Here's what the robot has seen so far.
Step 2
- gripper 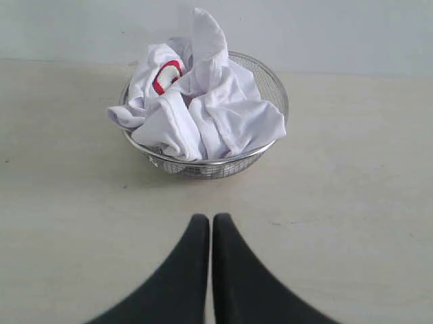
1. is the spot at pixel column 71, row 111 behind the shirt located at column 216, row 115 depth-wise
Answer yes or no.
yes
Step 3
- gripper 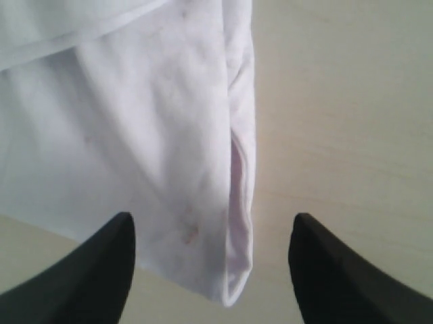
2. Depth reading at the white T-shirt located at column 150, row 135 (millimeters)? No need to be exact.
Around 150 mm.
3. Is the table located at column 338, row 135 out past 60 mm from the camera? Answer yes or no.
yes
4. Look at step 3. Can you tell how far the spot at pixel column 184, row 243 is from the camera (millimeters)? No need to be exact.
The camera is 156 mm from the spot at pixel column 184, row 243.
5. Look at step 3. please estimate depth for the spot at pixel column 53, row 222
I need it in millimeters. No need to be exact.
176 mm from the camera.
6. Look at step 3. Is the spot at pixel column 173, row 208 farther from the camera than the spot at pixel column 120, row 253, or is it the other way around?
The spot at pixel column 173, row 208.
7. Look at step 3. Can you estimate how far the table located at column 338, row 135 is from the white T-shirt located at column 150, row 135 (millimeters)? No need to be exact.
Best guess: 80 mm.
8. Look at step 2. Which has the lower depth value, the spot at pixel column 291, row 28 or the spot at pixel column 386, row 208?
The spot at pixel column 386, row 208 is the nearer one.
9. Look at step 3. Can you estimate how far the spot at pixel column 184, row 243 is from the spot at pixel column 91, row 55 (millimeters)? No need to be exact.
Best guess: 96 mm.
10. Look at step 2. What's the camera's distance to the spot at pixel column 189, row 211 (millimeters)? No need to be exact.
Estimated at 361 mm.
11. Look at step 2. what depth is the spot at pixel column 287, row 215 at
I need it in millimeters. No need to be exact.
It's 358 mm away.
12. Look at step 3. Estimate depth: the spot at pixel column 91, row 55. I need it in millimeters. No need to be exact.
It's 150 mm away.
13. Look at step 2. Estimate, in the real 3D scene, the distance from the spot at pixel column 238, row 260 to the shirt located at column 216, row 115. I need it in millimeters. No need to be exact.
It's about 270 mm.
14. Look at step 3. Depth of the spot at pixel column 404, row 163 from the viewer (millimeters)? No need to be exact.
128 mm from the camera.
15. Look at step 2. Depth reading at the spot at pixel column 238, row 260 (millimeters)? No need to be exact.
I'd say 84 mm.
